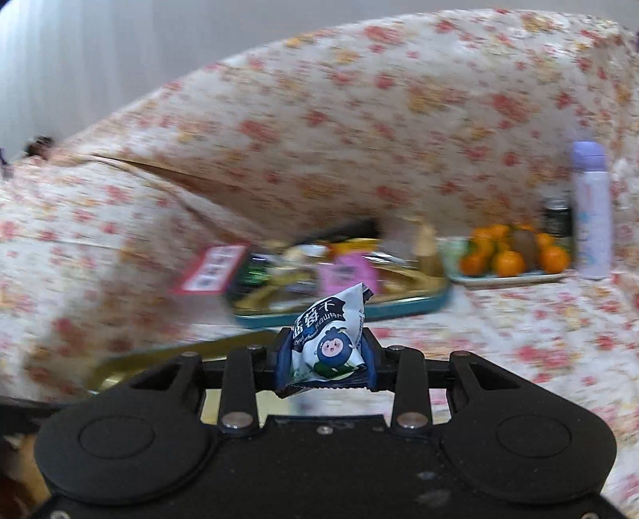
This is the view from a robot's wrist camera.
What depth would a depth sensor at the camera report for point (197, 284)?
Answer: Approximately 16.4 inches
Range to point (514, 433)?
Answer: Approximately 1.8 inches
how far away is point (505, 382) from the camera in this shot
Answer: Approximately 2.6 inches
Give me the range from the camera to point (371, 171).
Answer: Approximately 17.1 inches
